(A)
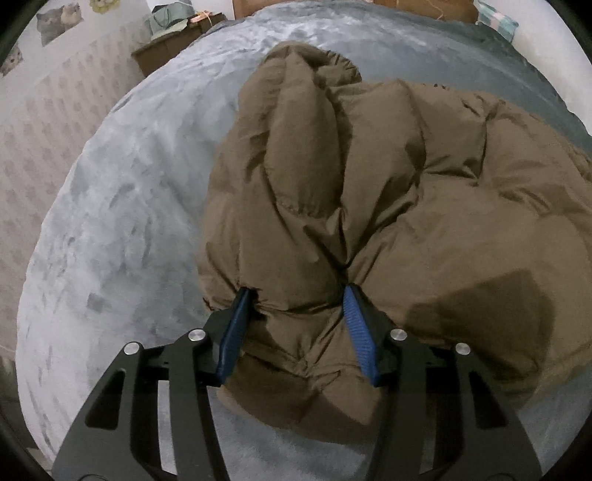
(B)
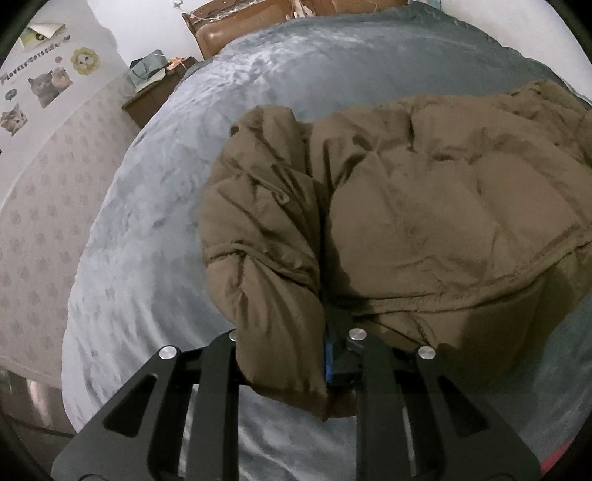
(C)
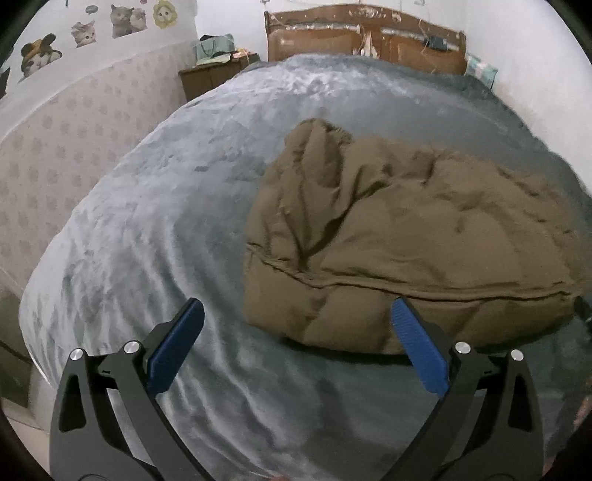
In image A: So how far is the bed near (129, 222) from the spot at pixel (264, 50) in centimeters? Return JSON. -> {"value_cm": 51.4}
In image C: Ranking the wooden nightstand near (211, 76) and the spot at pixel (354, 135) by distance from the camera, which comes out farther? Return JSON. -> {"value": "wooden nightstand near (211, 76)"}
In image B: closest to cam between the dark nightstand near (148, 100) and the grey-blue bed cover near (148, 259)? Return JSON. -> {"value": "grey-blue bed cover"}
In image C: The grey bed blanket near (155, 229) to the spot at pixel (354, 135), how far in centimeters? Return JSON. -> {"value_cm": 46.8}
